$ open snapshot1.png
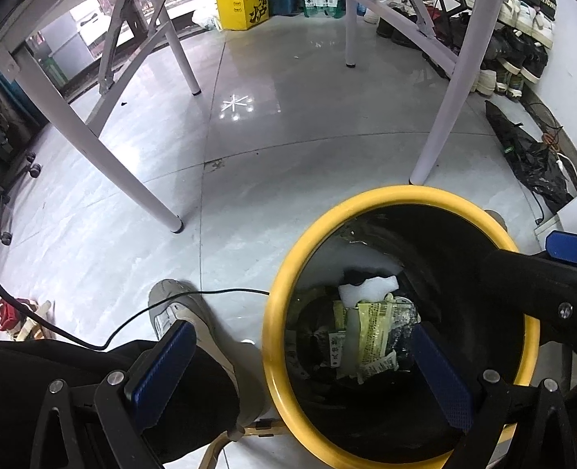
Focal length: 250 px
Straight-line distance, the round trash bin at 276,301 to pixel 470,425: 0.137 m.
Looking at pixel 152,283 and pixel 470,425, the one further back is pixel 152,283.
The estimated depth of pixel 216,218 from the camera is 0.482 m.
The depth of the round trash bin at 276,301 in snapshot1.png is 0.165 m.
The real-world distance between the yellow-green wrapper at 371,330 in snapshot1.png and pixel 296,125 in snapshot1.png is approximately 0.468 m.
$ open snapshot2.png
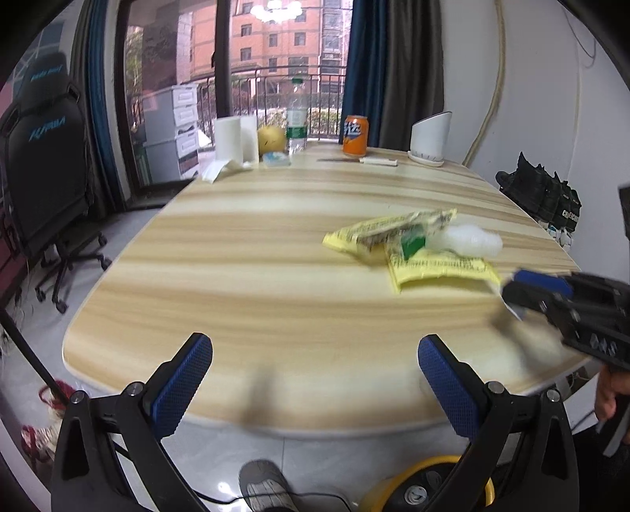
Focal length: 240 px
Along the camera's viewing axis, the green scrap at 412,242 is 0.221 m out.
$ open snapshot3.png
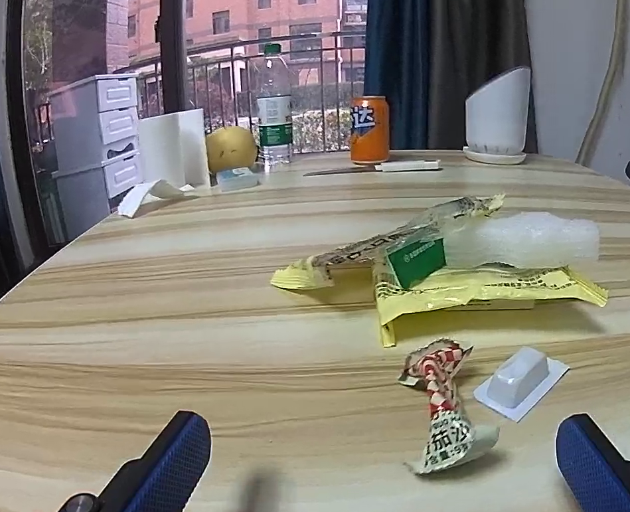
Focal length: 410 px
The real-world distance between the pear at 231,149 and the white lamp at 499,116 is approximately 0.434 m.
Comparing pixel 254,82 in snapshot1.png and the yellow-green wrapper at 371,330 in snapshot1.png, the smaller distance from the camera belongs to the yellow-green wrapper at 371,330 in snapshot1.png.
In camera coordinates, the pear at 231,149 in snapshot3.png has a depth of 0.607 m.
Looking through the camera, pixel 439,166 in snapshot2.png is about 0.596 m away.
